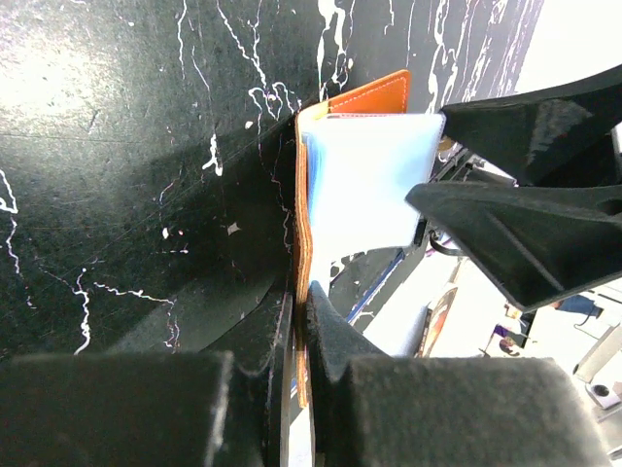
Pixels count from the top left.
How far is the surface at (519, 141) located from the surface at (544, 50)? -> 49.1 centimeters
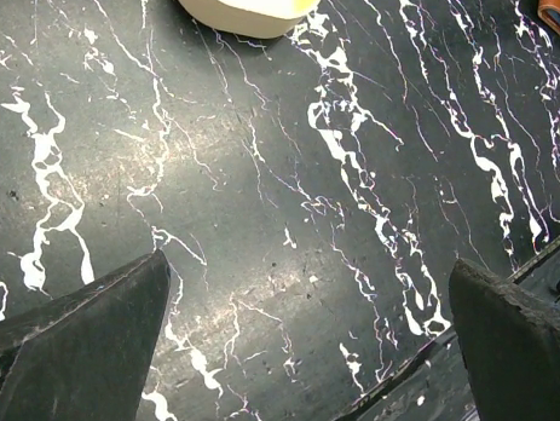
How far is the surface at (345, 401) located from the surface at (542, 235)? -> 26.7 centimeters
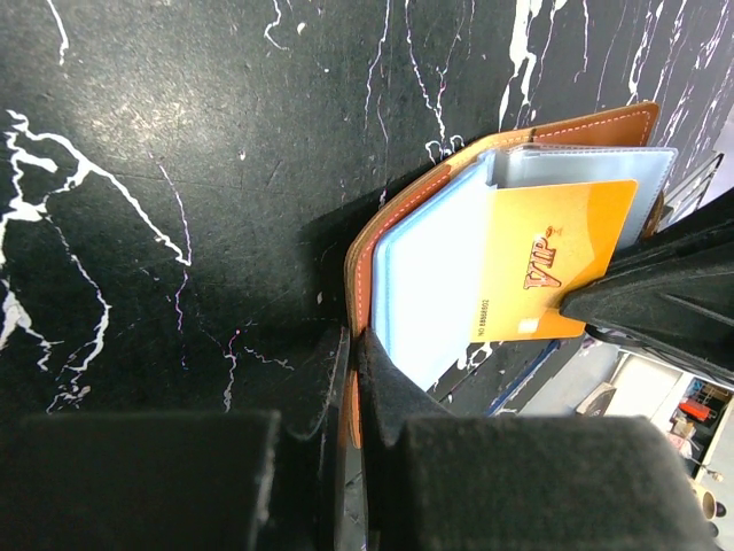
How far is the surface at (650, 214) located from the surface at (640, 227)? -> 1.4 centimeters
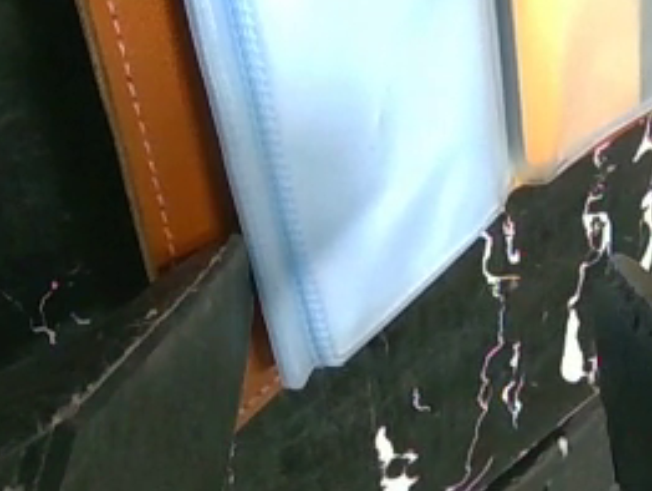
How far is the surface at (533, 452) located from the surface at (55, 38)? -> 19.0 centimeters
